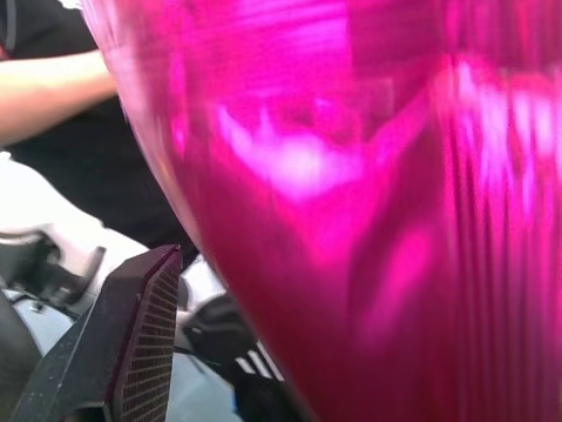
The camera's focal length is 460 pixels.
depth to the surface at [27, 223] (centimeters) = 27
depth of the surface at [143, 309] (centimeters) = 7
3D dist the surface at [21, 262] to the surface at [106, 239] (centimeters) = 6
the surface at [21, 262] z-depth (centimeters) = 26
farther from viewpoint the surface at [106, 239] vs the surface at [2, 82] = surface at [2, 82]
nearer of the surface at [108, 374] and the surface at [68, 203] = surface at [108, 374]
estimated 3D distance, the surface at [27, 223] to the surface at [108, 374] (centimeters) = 24
